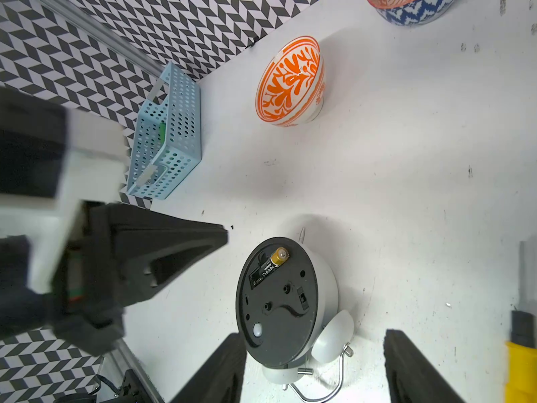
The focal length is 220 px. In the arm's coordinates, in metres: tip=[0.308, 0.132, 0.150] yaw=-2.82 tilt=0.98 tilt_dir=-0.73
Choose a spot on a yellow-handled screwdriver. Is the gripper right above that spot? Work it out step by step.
Yellow-handled screwdriver: pixel (522, 387)
Going straight down, the gripper lands at: (397, 318)
Offset right in the picture ≈ 0.072 m
Offset up in the picture ≈ -0.034 m
Picture right, in the arm's axes = (cos(yaw), sin(yaw)) = (cos(-2.82), sin(-2.82)) = (-0.949, -0.316)
Picture up, in the arm's axes = (-sin(yaw), cos(yaw)) = (0.316, -0.949)
Move = offset right · picture right + offset up · picture up = 0.072 · (-0.949, -0.316) + (-0.034) · (0.316, -0.949) = (-0.079, 0.010) m
New position = tip + move = (0.308, 0.132) + (-0.079, 0.010) = (0.229, 0.142) m
Length of the move = √((-0.079)² + 0.010²) = 0.080 m
Lined up (within 0.02 m)? 0.080 ≥ 0.02, so no
